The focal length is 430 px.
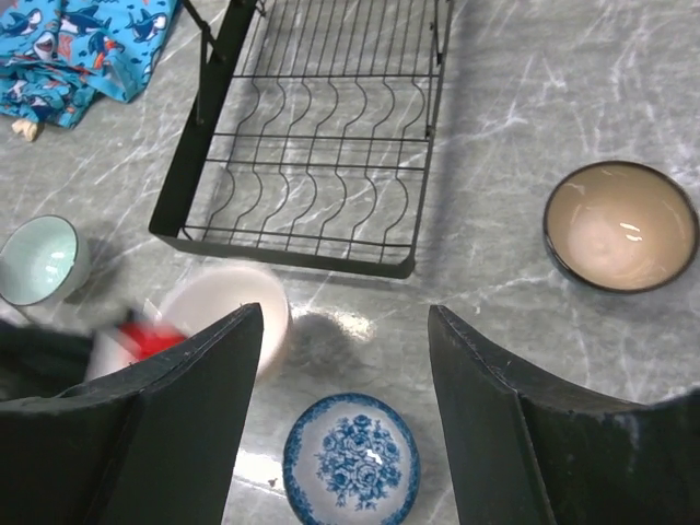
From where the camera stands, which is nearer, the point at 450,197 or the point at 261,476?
the point at 261,476

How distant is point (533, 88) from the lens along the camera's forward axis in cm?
50.1

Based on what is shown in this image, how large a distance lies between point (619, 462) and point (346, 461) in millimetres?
402

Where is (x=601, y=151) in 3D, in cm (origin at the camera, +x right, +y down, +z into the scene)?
(26.2, -11.8, 46.0)

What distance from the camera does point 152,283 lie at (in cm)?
52.5

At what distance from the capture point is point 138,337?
22.5 cm

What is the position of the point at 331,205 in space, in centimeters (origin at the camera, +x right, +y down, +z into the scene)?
(-3.1, -6.5, 50.7)

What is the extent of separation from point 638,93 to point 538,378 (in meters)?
0.521

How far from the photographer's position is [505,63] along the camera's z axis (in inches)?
20.44

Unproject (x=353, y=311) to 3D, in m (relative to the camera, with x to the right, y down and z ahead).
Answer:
(-0.004, 0.054, 0.462)

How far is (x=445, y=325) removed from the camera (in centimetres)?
12.0

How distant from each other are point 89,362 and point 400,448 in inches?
10.87

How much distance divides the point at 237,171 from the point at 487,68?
1.101 feet

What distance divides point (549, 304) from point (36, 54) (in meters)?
0.794

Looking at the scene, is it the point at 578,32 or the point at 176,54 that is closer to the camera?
the point at 578,32

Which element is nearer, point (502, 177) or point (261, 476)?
point (261, 476)

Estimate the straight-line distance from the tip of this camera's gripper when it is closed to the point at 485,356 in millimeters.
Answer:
63

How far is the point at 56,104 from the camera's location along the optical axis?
61.1cm

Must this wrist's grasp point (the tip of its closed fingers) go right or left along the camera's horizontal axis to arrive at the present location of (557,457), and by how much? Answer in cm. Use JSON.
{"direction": "right", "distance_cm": 3.0}

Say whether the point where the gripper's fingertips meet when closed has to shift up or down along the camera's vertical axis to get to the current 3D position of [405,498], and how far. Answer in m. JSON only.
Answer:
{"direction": "down", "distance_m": 0.184}

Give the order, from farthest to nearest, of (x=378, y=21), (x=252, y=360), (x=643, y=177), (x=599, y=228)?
(x=378, y=21)
(x=599, y=228)
(x=643, y=177)
(x=252, y=360)

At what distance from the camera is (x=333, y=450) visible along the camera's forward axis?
40.9 centimetres

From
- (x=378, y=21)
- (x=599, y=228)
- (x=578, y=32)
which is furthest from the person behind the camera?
(x=378, y=21)

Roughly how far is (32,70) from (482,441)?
0.817 metres

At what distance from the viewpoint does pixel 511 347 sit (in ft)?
1.370

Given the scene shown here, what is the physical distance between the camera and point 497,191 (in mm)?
470

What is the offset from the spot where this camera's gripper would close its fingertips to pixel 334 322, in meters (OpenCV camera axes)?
(-0.020, 0.048, 0.313)
